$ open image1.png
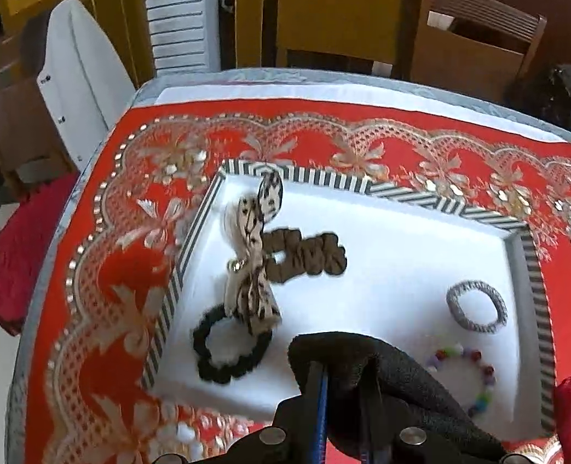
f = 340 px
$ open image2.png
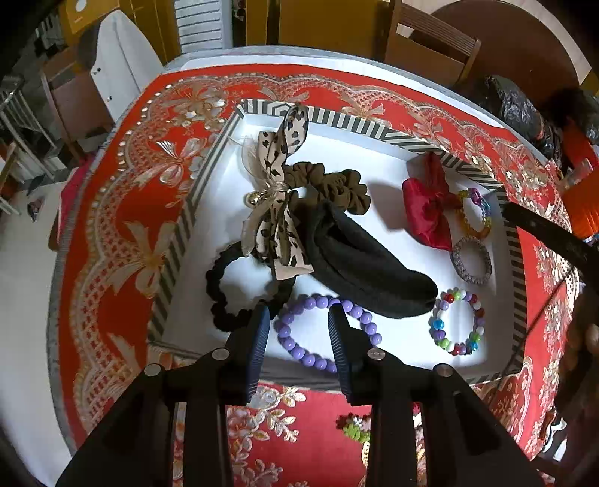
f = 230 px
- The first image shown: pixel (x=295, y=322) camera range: 270 mm
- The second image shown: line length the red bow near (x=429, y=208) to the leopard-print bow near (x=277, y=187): 132 mm
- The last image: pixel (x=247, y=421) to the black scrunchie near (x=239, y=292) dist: 100 mm
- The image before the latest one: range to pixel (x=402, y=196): 319 mm
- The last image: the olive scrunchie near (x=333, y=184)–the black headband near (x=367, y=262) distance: 77 mm
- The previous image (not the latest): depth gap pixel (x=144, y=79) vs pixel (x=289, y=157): 602 mm
